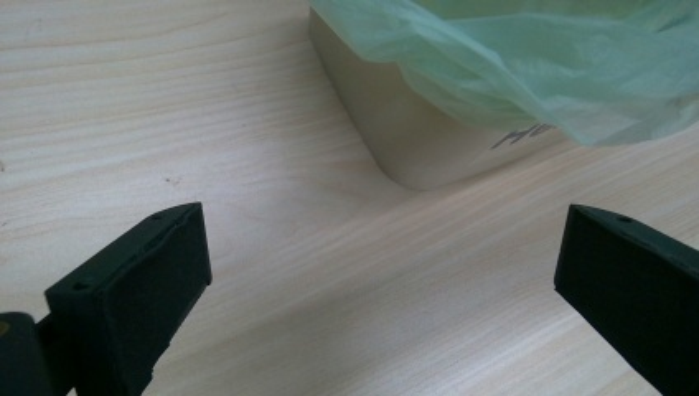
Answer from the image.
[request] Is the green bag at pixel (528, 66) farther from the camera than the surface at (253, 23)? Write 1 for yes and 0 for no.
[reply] 0
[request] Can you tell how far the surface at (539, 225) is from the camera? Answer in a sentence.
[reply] The surface at (539, 225) sits 20.3 cm from the camera.
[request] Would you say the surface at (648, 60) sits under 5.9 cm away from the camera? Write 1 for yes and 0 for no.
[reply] 0
